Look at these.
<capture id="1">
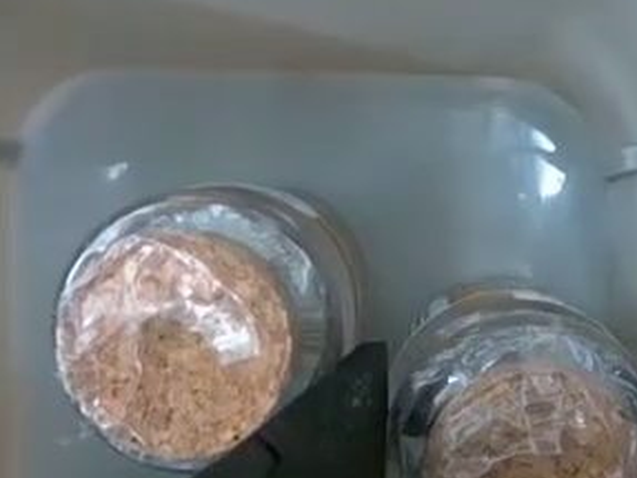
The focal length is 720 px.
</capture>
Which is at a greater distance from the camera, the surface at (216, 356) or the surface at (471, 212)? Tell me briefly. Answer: The surface at (471, 212), I'd say.
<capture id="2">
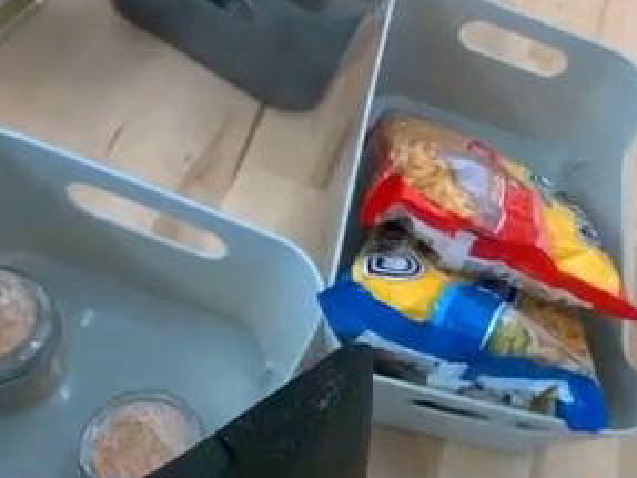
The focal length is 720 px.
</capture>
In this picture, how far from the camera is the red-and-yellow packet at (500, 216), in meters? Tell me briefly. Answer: Close to 0.261 m.
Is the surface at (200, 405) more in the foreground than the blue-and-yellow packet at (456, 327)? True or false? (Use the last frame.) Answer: False
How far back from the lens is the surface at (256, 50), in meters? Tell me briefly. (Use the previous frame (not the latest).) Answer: Estimated at 0.135 m.
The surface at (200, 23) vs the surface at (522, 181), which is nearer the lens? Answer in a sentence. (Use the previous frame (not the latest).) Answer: Pretty sure it's the surface at (200, 23).
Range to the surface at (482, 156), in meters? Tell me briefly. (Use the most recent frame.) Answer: Looks like 0.281 m.
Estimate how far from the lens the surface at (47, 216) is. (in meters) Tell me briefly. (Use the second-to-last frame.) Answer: Roughly 0.157 m.
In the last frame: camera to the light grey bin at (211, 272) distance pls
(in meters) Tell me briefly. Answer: Looks like 0.288 m.
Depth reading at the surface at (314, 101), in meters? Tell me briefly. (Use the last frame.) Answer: 0.373 m from the camera.
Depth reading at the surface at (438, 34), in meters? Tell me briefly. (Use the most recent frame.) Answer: Estimated at 0.353 m.
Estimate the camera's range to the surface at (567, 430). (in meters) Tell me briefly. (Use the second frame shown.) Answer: Somewhere near 0.251 m.
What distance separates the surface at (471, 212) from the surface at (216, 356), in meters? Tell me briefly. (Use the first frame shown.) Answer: roughly 0.072 m
